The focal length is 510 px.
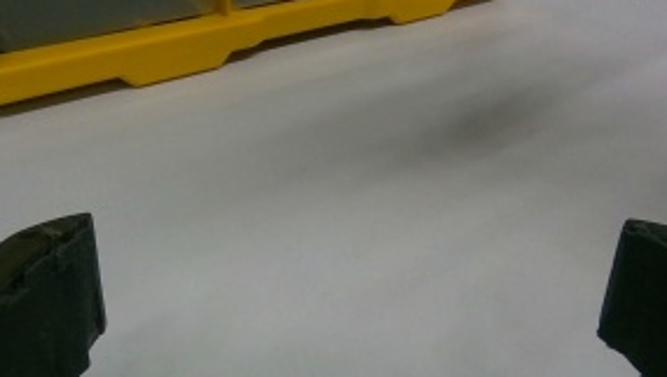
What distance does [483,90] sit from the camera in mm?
308

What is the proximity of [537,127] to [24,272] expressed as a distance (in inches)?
10.58

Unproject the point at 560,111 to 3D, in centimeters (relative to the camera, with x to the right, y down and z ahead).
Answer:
(12.9, -4.4, 30.0)

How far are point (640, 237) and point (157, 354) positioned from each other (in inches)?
5.17

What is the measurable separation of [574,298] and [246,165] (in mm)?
142

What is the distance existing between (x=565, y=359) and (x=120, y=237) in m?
0.162

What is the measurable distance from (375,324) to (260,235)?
5.6 centimetres

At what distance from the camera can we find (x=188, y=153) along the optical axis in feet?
0.741

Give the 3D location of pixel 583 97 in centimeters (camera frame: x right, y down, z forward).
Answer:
(15.0, -5.5, 31.7)

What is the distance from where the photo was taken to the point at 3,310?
0.201 feet

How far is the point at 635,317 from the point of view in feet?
0.232

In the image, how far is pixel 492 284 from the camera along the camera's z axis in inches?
7.54

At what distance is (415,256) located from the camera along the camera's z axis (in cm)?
19.7

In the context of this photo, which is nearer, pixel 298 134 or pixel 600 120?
pixel 298 134

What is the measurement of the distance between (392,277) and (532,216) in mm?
78

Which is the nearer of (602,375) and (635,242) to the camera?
(635,242)

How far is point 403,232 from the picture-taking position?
0.677 ft

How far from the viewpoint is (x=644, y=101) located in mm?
322

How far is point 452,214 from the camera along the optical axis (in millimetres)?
219

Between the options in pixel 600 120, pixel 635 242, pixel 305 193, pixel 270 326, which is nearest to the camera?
pixel 635 242

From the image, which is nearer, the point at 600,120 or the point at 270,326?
the point at 270,326

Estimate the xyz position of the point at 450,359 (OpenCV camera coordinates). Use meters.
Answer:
(0.038, 0.056, 0.164)

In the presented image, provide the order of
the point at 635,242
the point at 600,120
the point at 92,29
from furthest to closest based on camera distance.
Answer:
the point at 600,120
the point at 92,29
the point at 635,242
